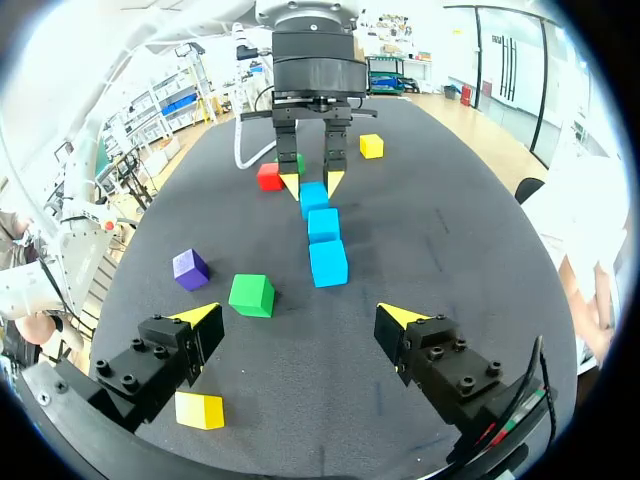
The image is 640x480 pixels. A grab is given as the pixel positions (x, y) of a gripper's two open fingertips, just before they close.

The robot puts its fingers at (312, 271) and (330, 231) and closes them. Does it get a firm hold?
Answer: No

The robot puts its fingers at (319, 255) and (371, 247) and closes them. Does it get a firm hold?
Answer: No

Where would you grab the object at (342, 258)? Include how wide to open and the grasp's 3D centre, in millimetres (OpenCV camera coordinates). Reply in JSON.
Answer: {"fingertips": [[302, 272], [356, 265]], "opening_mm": 52, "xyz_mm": [22, 34, 195]}

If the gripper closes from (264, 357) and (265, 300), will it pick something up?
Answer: No

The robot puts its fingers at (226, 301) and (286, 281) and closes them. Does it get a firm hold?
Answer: Yes

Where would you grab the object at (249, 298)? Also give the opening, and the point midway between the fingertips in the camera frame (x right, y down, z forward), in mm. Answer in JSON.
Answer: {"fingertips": [[244, 335], [271, 268]], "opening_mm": 71, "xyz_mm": [-44, 63, 184]}

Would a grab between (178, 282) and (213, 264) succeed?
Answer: Yes

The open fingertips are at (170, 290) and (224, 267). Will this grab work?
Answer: Yes

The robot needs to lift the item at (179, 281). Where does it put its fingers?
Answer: [[187, 301], [203, 249]]

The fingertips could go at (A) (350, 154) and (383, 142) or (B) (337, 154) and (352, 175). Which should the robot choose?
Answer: A

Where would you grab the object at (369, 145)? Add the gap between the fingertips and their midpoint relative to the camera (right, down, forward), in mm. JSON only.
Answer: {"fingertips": [[356, 152], [385, 149]], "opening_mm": 52, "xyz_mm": [109, -137, 323]}

